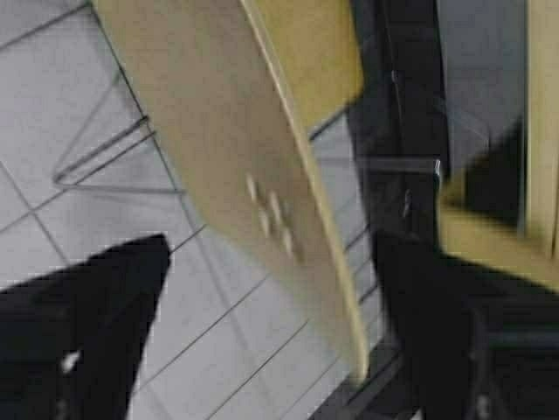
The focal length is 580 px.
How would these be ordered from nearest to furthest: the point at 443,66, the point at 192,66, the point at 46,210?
the point at 192,66, the point at 46,210, the point at 443,66

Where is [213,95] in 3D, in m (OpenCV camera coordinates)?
(-0.046, -0.091, 0.405)

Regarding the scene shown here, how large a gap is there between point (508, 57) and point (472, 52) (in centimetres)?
8.8

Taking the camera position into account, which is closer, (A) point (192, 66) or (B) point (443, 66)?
(A) point (192, 66)

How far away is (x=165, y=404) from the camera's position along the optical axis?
1.353 metres

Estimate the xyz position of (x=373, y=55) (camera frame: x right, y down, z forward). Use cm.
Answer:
(23.1, -42.6, 144.3)

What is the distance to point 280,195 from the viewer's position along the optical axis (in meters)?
0.403

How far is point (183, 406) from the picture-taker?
1.393 metres

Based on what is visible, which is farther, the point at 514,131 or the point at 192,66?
the point at 514,131

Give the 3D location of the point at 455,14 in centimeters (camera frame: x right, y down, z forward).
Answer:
(38.8, -47.2, 128.9)

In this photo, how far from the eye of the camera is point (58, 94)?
0.979 meters

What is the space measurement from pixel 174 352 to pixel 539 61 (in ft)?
3.111

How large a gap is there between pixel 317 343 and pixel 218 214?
115.1cm

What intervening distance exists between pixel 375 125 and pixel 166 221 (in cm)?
65.4

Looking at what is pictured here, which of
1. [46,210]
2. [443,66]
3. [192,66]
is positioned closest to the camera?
[192,66]

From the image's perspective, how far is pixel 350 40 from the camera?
2.736 ft

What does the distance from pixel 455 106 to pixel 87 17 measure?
2.892 feet

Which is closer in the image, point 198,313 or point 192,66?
point 192,66

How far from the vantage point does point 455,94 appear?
1.414 metres

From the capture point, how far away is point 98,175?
1061 mm

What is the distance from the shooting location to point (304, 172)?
340 mm

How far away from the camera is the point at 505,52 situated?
1.260 metres

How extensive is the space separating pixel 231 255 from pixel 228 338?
0.227m
